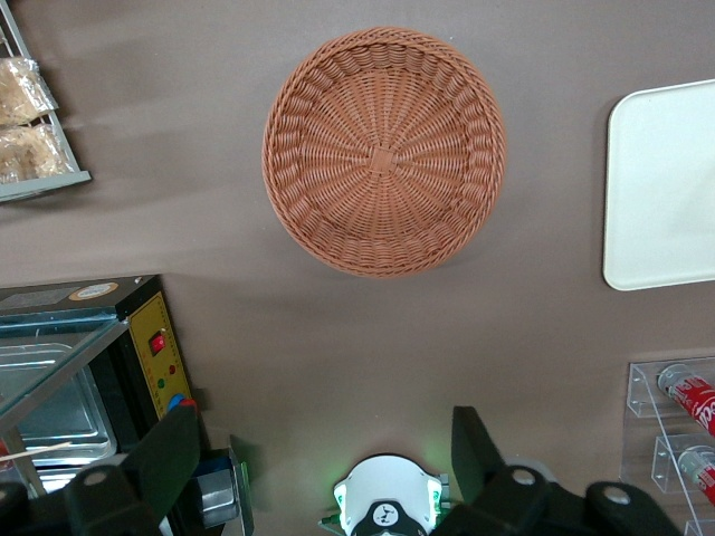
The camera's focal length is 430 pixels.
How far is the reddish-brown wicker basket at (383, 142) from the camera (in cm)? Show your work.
Physical size ≈ 29.3 cm
Opposite edges: (383, 28), (383, 276)
Size in the image = 276 − 28 = 248 px
Depth = focal length × physical size / size in the image = 430 × 29.3 / 248 = 50.8 cm
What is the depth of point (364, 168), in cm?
57.0
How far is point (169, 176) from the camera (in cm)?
59.7
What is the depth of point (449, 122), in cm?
54.3
